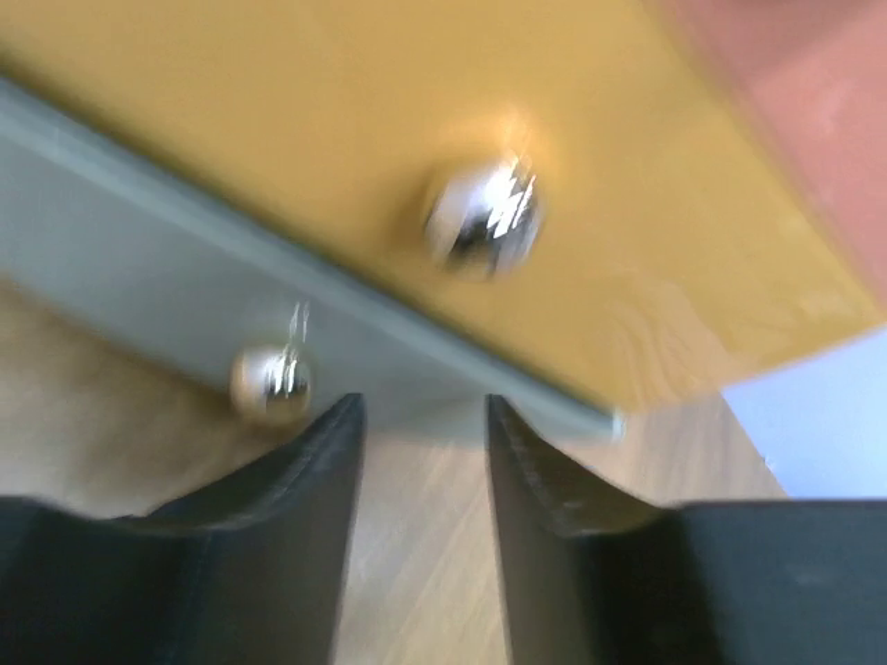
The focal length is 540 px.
Query: Depth estimate for the small knob located at <485, 218>, please.
Result: Approximately 9.1 cm
Query: How wide must the gripper open to fit around the small knob located at <485, 218>?
Result: Approximately 2.1 cm
